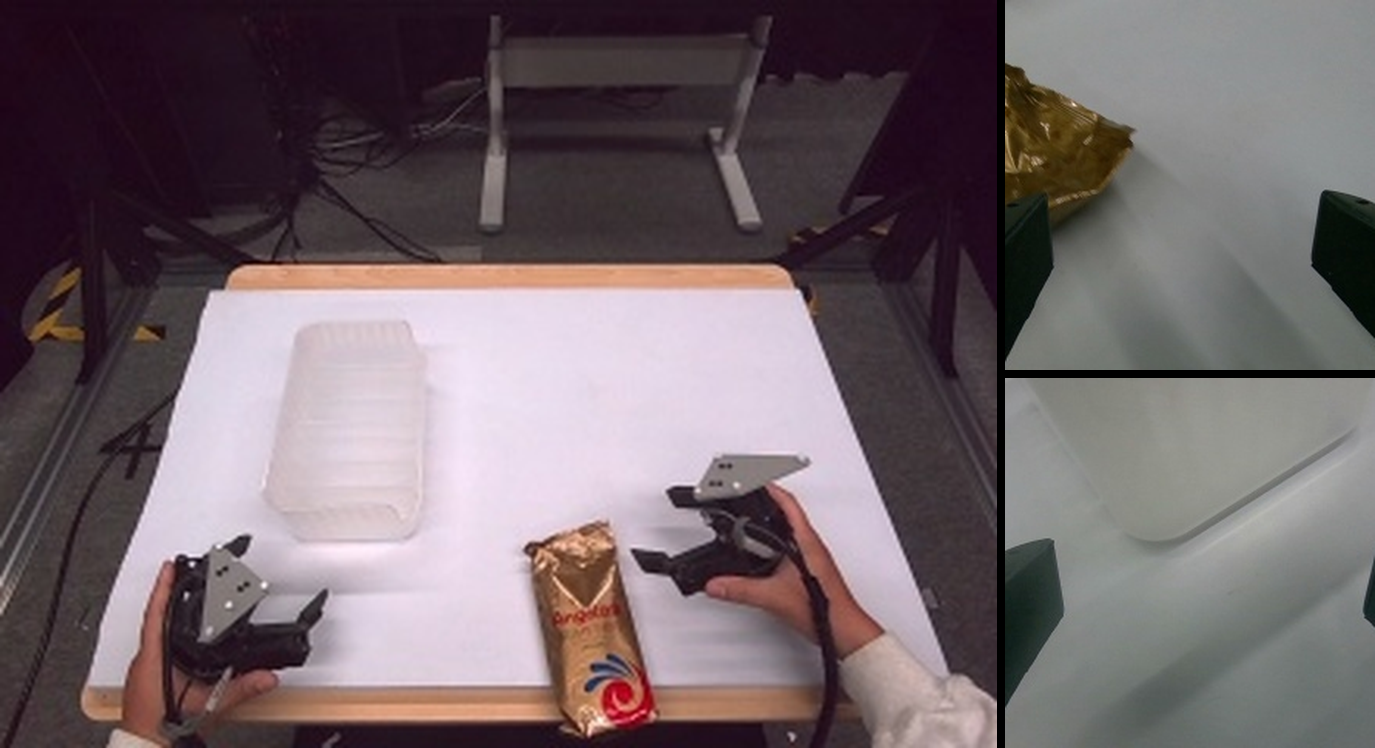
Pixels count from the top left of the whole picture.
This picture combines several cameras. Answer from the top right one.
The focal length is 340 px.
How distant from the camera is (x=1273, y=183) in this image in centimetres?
15.5

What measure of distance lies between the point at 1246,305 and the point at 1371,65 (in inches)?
6.03

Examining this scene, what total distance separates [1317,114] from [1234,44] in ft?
0.23

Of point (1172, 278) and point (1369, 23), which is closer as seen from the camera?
point (1172, 278)

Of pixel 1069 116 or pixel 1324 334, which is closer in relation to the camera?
pixel 1324 334

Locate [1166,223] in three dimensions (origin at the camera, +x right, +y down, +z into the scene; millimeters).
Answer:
(-11, 16, 144)

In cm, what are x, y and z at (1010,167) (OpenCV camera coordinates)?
(-7.5, -0.7, 13.2)

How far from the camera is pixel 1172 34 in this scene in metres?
0.21

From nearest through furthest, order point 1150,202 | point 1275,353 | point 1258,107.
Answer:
point 1275,353, point 1150,202, point 1258,107

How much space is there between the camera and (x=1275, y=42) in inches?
8.16

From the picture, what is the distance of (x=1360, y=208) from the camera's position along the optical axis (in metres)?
0.08

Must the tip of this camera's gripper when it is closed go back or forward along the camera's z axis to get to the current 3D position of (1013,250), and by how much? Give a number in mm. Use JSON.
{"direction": "back", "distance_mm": 45}

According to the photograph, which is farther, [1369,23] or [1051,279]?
[1369,23]

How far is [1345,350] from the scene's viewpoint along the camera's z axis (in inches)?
4.75

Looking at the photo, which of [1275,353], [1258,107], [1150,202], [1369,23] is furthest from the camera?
[1369,23]

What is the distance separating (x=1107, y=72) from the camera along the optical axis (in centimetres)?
19.4

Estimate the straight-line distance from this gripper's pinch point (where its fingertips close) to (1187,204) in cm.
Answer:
3.6

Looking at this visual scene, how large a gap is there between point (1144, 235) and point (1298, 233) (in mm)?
64

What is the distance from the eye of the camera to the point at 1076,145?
0.14 meters

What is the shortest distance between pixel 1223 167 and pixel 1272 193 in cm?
2.5

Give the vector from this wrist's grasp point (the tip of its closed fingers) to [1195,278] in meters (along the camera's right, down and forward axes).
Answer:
(0.005, 0.030, 0.019)

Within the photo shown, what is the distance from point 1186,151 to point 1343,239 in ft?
0.30

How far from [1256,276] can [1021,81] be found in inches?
5.48

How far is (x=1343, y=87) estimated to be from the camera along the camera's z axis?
18.7 centimetres

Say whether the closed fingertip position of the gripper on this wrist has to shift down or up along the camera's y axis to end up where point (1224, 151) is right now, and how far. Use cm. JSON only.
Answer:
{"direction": "up", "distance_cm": 2.2}

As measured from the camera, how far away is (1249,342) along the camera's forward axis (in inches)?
4.75

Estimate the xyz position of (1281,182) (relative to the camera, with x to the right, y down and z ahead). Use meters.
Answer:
(0.041, -0.001, 0.155)
